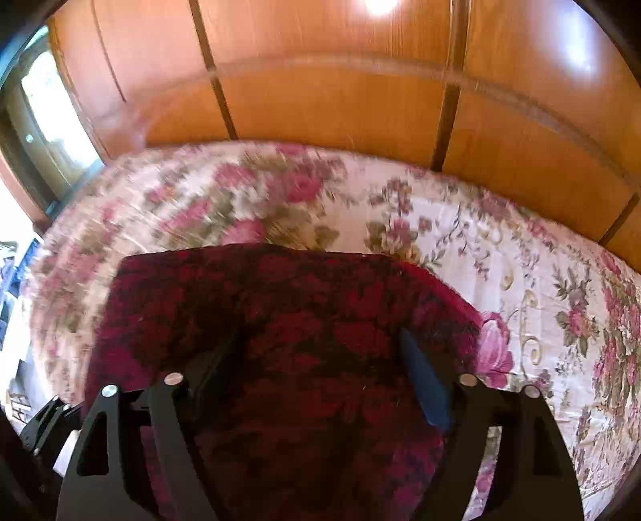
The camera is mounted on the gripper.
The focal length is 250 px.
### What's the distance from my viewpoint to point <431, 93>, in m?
Around 0.25 metres.

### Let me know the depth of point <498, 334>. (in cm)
It's 17 centimetres away.

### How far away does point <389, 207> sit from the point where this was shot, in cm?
About 25 centimetres.

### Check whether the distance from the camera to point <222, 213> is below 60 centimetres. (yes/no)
Yes

